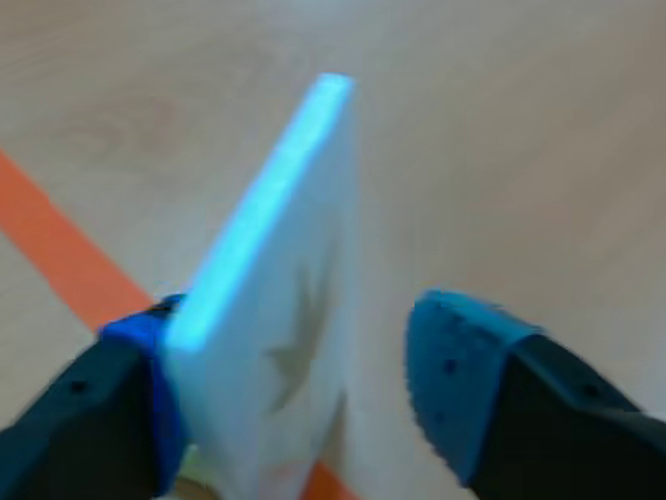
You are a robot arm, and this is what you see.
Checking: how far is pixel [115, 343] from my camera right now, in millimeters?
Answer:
around 106 mm
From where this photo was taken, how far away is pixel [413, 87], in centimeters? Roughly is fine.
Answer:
around 26 cm
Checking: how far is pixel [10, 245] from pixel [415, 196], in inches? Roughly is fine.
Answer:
around 5 in
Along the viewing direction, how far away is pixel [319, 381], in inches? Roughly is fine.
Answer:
around 6 in
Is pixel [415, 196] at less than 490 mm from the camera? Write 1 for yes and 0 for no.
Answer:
1
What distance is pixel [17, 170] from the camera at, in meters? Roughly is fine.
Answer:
around 0.22 m
